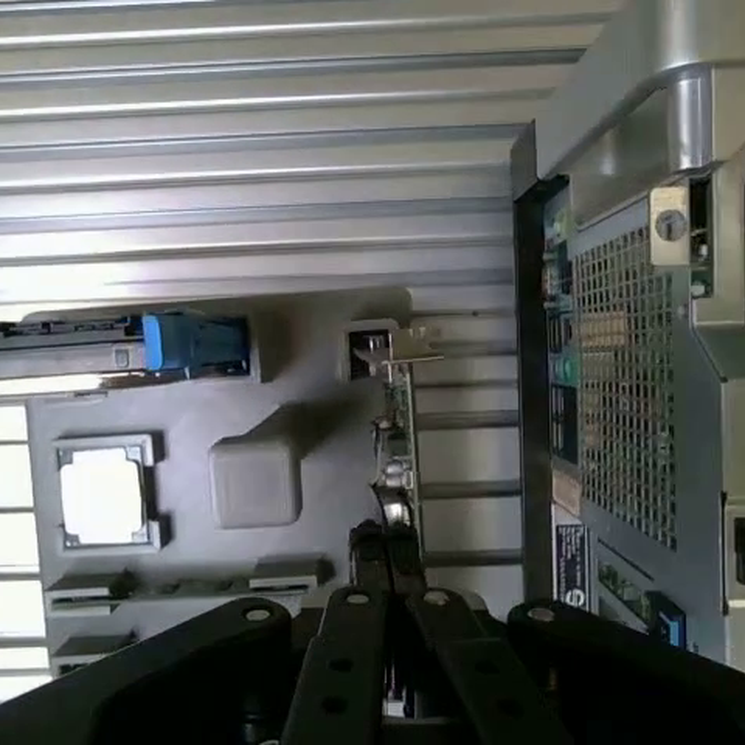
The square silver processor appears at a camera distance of 12.7 in.
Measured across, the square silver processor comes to 1.8 in.
